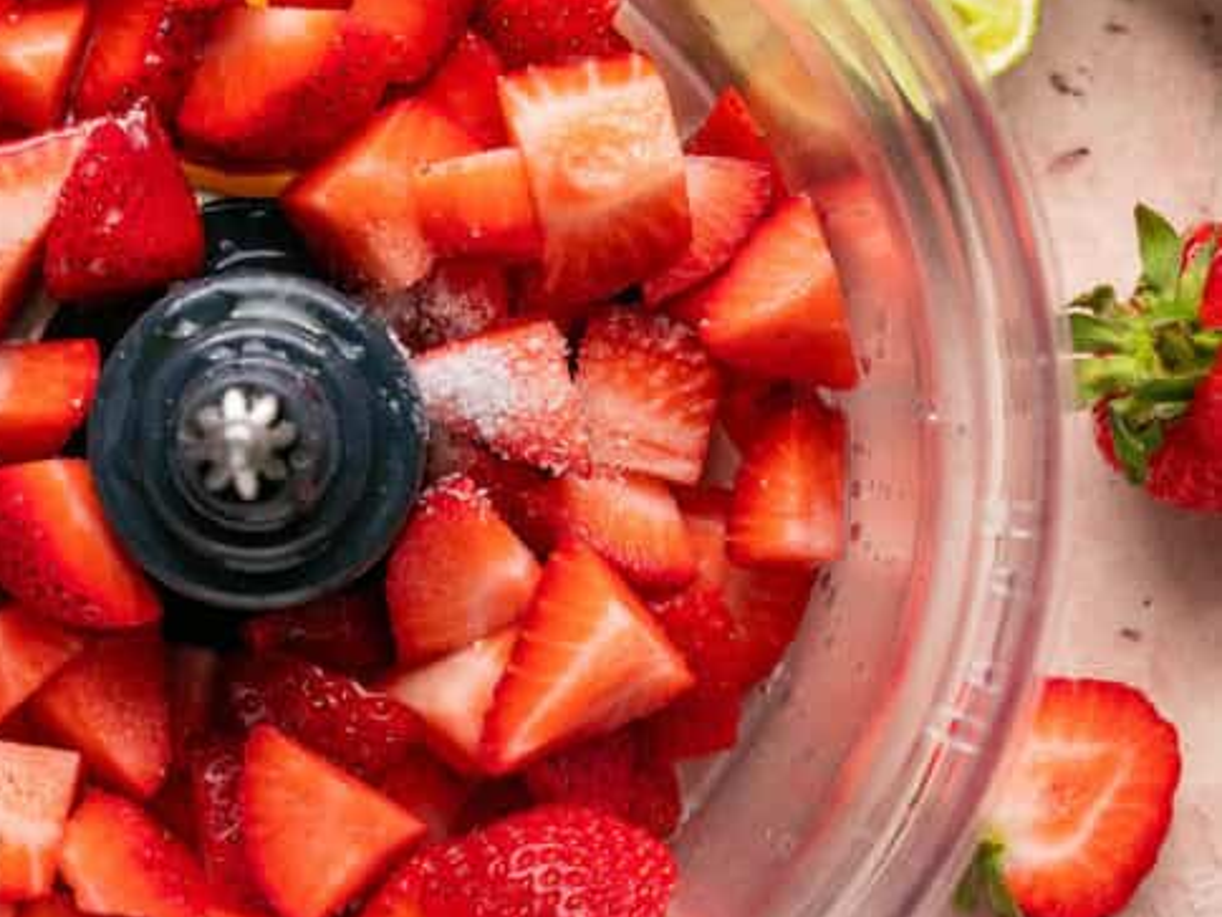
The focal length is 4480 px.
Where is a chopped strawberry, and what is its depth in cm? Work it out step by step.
Pixel: (554, 895)
Opposite edges: (422, 893), (670, 900)
Apparent size = √((670 − 422)² + (900 − 893)²) = 248 px
True size ≈ 2.9 cm
Distance = focal length × true size ÷ apparent size = 4480 × 2.9 ÷ 248 = 52.4 cm
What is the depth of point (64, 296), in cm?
55.1
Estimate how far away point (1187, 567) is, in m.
0.622
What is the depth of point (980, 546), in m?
0.541
